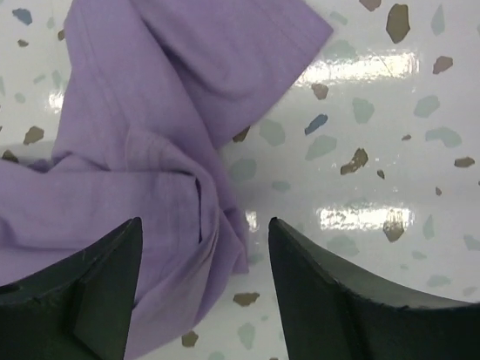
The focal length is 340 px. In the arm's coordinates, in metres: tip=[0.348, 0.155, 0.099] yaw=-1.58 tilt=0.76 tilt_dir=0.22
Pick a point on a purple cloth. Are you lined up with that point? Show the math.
Purple cloth: pixel (182, 57)
Going straight down, the gripper lands at: (228, 201)
Offset right in the image ≈ -0.030 m
Offset up in the image ≈ 0.089 m
Image right, in the arm's axes = (cos(yaw), sin(yaw)) = (cos(-1.58), sin(-1.58)) = (-0.009, -1.000)
Image up, in the arm's axes = (-sin(yaw), cos(yaw)) = (1.000, -0.009)
Move = offset right · image right + offset up · image up = -0.030 · (-0.009, -1.000) + 0.089 · (1.000, -0.009) = (0.089, 0.029) m
Goal = tip + move = (0.348, 0.155) + (0.089, 0.029) = (0.437, 0.184) m
Distance to move = √(0.089² + 0.029²) = 0.094 m
Lined up (within 0.02 m)? 0.094 ≥ 0.02, so no
